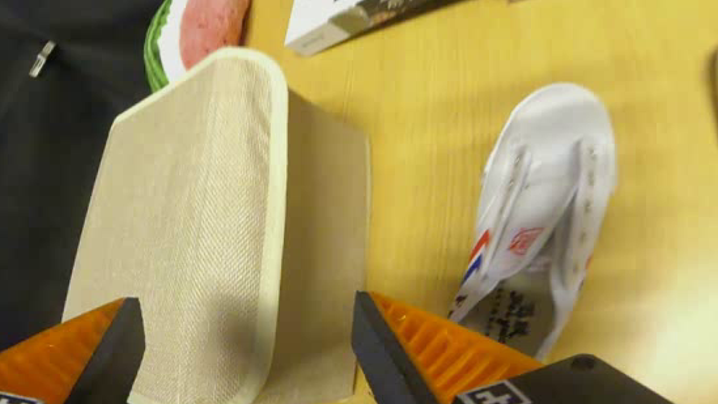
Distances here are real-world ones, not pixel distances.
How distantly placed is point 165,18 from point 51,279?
2.765 feet

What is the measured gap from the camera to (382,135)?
0.40 meters

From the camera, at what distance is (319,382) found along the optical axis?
0.29 metres

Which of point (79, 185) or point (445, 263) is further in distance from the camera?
point (79, 185)

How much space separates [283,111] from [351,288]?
0.554 ft

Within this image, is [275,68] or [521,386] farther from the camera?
[275,68]

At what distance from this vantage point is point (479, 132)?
13.41 inches

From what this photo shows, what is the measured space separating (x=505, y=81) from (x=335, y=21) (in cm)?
19.9

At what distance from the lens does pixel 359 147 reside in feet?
1.23

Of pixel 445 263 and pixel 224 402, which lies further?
pixel 445 263

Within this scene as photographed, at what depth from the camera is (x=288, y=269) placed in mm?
268

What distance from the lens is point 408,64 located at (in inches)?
15.77

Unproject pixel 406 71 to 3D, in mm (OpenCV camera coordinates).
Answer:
(50, -143, 401)

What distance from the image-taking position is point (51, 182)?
35.42 inches

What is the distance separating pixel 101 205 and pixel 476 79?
0.35 metres

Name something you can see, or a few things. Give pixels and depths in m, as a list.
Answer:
- box (213, 230): 0.223 m
- watermelon slice (199, 24): 0.514 m

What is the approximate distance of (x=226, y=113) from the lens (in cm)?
24.7

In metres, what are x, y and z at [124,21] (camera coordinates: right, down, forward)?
(-0.561, -0.501, 0.844)
